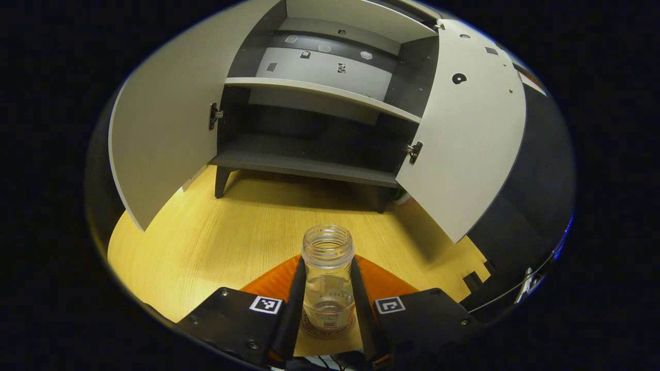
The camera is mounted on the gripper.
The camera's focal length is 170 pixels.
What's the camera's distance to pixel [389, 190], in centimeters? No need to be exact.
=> That's 40 cm.
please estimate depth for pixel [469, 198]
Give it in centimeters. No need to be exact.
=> It's 19 cm away.
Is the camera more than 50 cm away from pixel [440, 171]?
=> No.
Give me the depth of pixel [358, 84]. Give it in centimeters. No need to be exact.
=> The depth is 47 cm.
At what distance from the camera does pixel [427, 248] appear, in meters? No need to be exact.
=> It's about 0.34 m away.
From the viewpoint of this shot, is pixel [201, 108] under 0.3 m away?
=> Yes.
